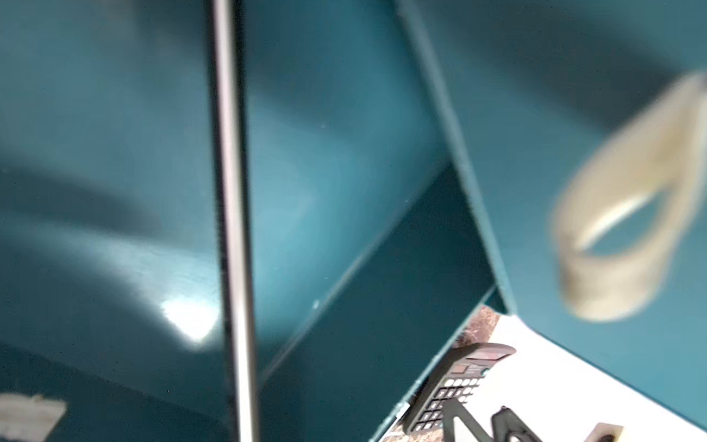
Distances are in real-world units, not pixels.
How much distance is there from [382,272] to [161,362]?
97 millimetres

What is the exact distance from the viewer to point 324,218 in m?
0.16

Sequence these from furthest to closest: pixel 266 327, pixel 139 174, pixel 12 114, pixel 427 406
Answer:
pixel 427 406 → pixel 266 327 → pixel 139 174 → pixel 12 114

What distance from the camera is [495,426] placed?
0.22 metres

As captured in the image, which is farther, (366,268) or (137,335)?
(366,268)

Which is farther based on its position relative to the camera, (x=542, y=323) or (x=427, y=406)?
(x=427, y=406)

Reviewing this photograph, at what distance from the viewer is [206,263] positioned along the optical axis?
0.434ft

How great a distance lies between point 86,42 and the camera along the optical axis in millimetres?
95

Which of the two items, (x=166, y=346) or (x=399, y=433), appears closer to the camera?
(x=166, y=346)

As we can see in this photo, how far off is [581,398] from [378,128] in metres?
0.55

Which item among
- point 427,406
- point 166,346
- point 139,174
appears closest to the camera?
point 139,174

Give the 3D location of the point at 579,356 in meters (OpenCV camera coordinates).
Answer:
(0.071, 0.040, 0.114)

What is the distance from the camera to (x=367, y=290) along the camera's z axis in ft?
0.54

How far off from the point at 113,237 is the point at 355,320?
3.76 inches

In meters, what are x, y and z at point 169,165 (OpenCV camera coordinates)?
(-0.058, -0.016, 0.115)

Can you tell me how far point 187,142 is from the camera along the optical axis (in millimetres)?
116

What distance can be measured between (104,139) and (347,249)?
100mm

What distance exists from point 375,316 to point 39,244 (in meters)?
0.12

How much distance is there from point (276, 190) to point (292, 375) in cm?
7.7

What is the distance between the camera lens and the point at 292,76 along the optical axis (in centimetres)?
12.8

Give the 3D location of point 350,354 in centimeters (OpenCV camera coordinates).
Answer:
(-0.2, 5.3, 14.9)

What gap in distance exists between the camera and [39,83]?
9.2 cm

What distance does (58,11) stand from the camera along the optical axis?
0.09m
